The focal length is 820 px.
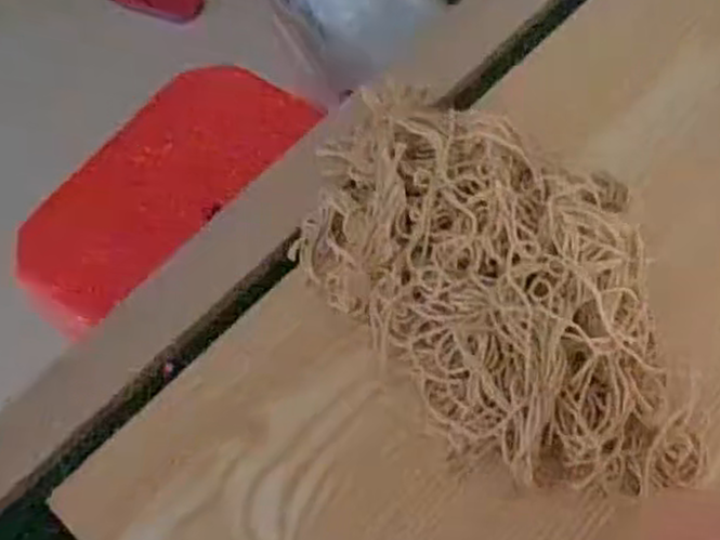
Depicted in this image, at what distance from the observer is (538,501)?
1.302 feet

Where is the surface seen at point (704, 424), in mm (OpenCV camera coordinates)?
(179, 81, 403)

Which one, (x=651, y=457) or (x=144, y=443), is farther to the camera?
(x=144, y=443)

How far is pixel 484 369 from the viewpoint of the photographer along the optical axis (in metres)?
0.424

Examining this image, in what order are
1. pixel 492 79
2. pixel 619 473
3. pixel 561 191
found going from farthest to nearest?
1. pixel 492 79
2. pixel 561 191
3. pixel 619 473

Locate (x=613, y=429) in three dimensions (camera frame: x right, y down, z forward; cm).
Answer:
(12.6, 8.0, 39.4)

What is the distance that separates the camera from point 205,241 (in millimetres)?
548

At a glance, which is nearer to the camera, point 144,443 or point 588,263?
point 588,263

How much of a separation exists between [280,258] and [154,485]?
0.476ft

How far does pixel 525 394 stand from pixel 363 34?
59.6cm

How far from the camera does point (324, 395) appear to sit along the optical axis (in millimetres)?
455

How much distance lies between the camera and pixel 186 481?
1.490 ft

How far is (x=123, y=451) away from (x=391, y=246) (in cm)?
18.3

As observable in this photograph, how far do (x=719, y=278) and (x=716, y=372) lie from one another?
0.064 m

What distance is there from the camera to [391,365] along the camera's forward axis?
0.447 m

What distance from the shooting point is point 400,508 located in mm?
422

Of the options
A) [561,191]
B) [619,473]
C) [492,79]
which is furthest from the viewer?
[492,79]

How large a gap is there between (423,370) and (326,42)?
0.549 metres

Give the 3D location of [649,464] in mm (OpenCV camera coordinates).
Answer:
(144, 98, 391)

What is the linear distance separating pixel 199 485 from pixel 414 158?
21.4cm

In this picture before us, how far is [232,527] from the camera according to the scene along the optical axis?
436 millimetres

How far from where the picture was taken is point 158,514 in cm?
44.8

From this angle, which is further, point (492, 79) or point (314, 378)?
point (492, 79)
